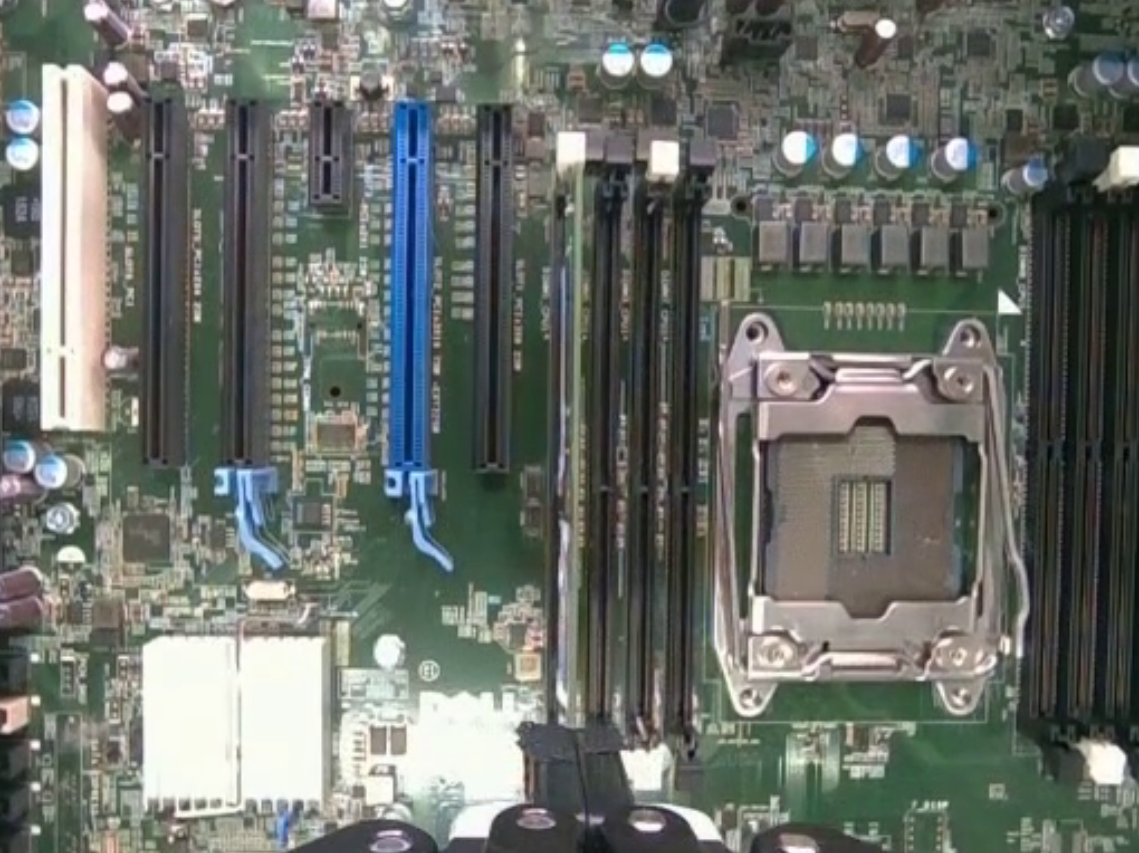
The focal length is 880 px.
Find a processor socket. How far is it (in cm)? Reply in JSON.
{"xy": [867, 557], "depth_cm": 22.5}
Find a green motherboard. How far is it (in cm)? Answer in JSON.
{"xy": [400, 668], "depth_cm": 22.5}
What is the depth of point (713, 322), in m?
0.225
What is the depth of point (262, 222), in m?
0.219
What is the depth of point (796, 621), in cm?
22.2
